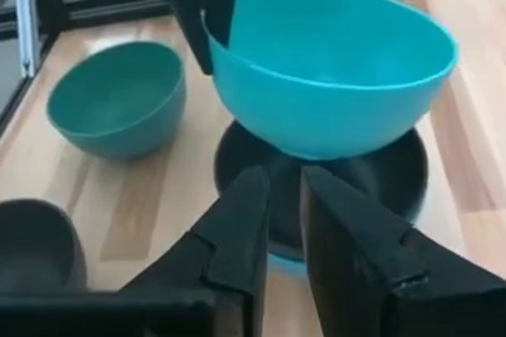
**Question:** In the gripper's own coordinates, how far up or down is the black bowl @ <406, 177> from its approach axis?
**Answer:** 125 mm down.

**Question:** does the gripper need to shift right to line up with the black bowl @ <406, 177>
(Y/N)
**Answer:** Y.

